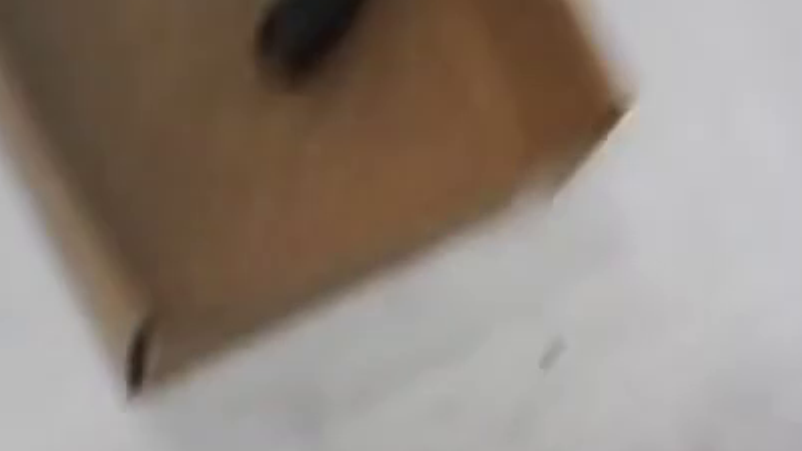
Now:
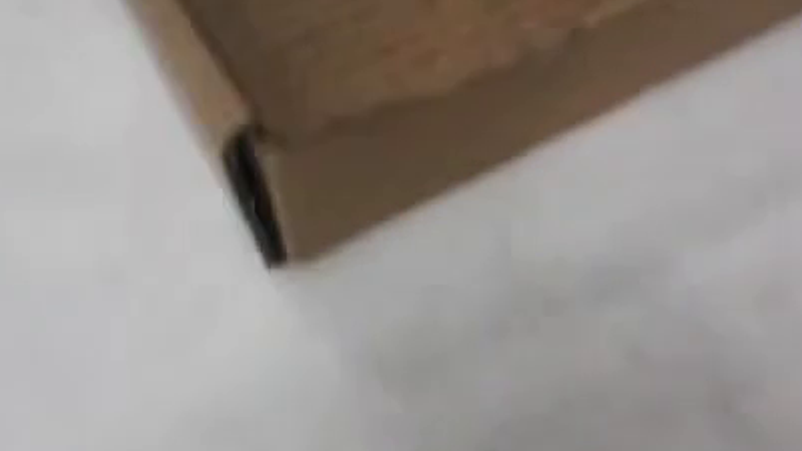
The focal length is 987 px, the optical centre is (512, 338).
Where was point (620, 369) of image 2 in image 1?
[345, 449]
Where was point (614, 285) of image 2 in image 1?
[342, 396]
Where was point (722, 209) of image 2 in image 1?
[411, 348]
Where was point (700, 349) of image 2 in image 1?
[395, 436]
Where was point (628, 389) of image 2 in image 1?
out of view
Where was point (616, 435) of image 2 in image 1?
out of view
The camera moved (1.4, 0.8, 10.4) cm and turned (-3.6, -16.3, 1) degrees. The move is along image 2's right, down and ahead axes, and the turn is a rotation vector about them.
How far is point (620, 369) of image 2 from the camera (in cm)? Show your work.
Match in image 1: (345, 449)
Lens distortion: small
Without the rotation = (345, 449) rotated by (3.6, 16.3, -1) degrees = (629, 386)
Parallax in y = 386 - 369 = 17 px
Pixels from centre = 386 - 338 = 48 px
Depth = (focal length · move down - pixels from centre · move ahead) / parallax = (987 · 0.8 - 48 · 10.4) / 17 = (789.6 - 499.2) / 17 = 290.4 / 17 = 17.1 cm
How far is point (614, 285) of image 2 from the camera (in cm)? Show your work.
Match in image 1: (342, 396)
Lens distortion: small
Without the rotation = (342, 396) rotated by (3.6, 16.3, -1) degrees = (626, 334)
Parallax in y = 334 - 285 = 49 px
Pixels from centre = 334 - 338 = -4 px
Depth = (focal length · move down - pixels from centre · move ahead) / parallax = (987 · 0.8 - (-4) · 10.4) / 49 = (789.6 - (-41.6)) / 49 = 831.2 / 49 = 17.0 cm
